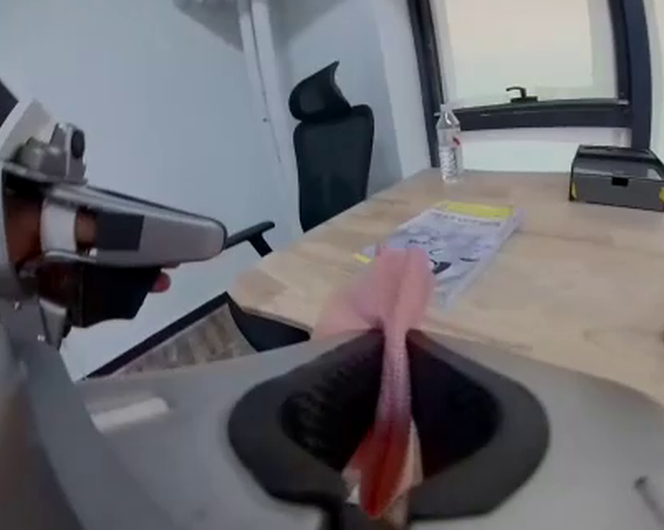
| point column 370, row 144 depth value | 70.1 cm. |
| the pink cloth at column 393, row 315 z distance from camera | 11.3 cm. |
| depth to point column 442, row 149 | 59.1 cm. |
